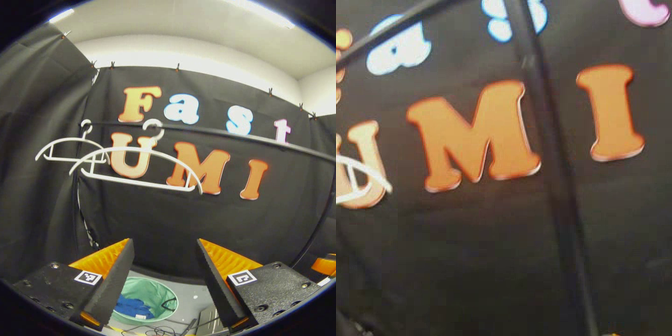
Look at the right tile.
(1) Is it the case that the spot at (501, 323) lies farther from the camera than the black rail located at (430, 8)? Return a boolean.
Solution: true
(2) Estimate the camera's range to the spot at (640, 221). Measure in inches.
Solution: 39.4 inches
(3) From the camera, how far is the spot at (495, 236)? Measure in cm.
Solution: 108.1 centimeters
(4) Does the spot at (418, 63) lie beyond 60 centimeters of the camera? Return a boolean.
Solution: true
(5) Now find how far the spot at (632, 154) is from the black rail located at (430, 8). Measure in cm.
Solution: 89.2 centimeters
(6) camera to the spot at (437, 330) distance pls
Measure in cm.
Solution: 116.3 centimeters
